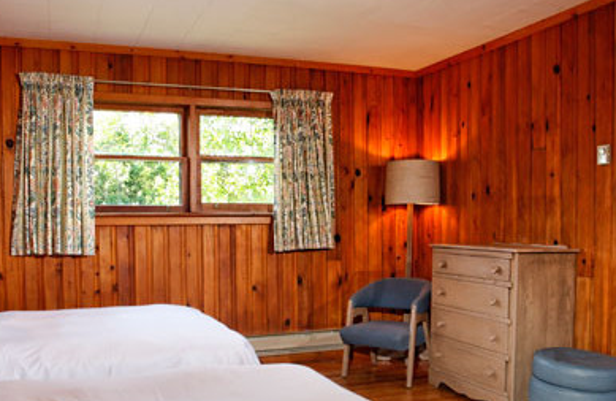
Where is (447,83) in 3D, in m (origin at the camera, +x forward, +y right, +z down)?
(5.17, 1.16, -0.97)

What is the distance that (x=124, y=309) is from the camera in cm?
358

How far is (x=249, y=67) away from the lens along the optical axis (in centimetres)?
501

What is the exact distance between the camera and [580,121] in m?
3.92

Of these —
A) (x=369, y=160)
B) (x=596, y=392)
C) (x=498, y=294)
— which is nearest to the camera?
(x=596, y=392)

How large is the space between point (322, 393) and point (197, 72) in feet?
11.5

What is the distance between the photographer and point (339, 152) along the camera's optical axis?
526 centimetres

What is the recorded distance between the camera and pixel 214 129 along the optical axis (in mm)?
4920

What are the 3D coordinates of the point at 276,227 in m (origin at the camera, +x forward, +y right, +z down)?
(4.92, -0.27, 0.23)

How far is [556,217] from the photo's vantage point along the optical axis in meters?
4.07

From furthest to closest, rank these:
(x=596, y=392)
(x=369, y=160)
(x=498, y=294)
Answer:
(x=369, y=160), (x=498, y=294), (x=596, y=392)

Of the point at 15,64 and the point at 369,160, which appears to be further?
the point at 369,160

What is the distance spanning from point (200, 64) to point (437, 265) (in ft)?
8.03

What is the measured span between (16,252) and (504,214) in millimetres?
3627

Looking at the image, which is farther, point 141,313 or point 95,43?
point 95,43

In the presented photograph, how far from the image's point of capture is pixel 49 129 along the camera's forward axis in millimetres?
4327

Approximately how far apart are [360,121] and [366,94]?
0.82 ft

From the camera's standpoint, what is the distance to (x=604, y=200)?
12.3ft

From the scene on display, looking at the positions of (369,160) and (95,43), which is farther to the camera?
(369,160)

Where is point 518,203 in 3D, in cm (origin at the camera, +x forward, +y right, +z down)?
(440, 152, 4)

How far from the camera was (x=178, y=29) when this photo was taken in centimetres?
424

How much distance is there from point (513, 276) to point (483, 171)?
4.20ft

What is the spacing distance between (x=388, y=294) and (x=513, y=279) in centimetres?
126
